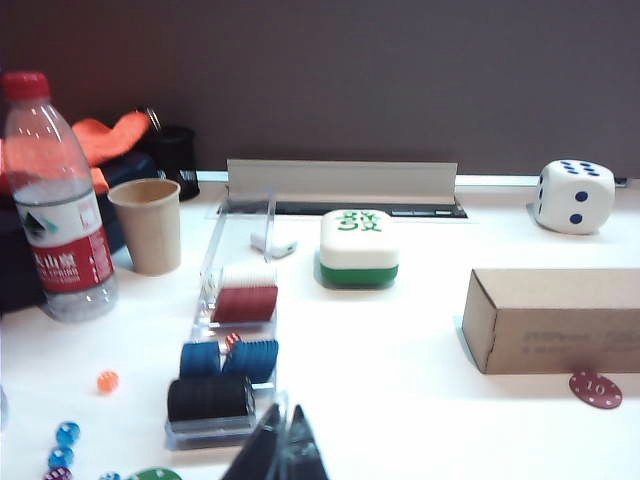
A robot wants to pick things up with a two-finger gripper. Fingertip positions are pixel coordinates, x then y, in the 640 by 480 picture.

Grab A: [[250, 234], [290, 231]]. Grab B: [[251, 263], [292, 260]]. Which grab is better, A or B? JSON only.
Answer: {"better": "A", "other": "slips"}

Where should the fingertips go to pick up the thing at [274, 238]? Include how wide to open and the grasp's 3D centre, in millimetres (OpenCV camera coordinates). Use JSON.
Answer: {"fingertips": [[260, 224], [282, 224]], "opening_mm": 30, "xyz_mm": [-79, -23, 624]}

